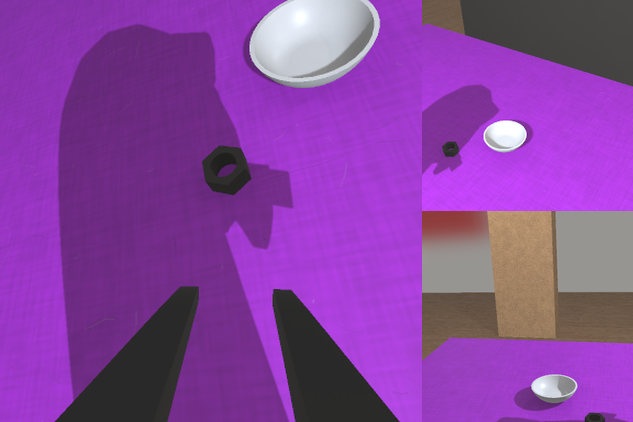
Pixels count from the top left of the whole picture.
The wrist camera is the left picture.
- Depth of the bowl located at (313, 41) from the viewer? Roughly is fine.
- 8 in.
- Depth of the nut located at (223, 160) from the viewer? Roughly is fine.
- 8 in.
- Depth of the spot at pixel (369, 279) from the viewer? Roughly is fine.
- 6 in.
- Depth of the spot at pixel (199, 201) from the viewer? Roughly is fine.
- 8 in.
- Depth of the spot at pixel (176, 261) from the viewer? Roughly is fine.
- 7 in.
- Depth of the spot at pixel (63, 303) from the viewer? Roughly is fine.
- 8 in.
